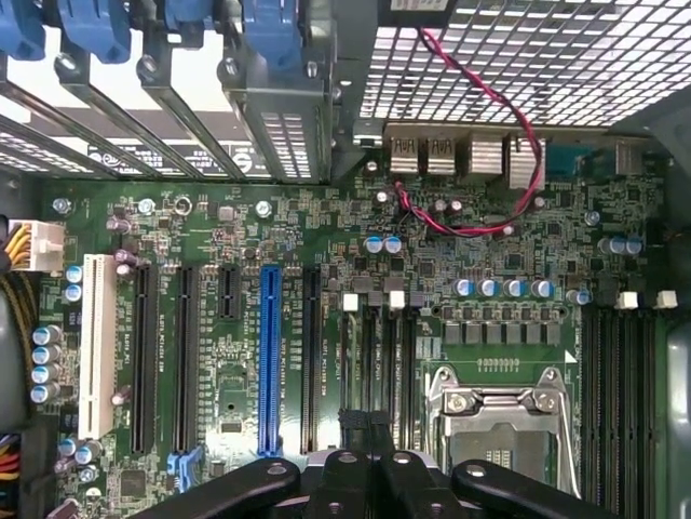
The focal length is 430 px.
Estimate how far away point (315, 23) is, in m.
0.108
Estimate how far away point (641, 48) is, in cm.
12.2
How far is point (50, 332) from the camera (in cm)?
20.3
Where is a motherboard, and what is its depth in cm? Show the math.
Pixel: (265, 308)
Endpoints: (60, 349), (638, 329)
Apparent span = sqrt((638 - 60)^2 + (349 - 329)^2) = 578 px
Physical span ≈ 29.5 cm
Depth = focal length * physical span / apparent span = 430 * 29.5 / 578 = 21.9 cm
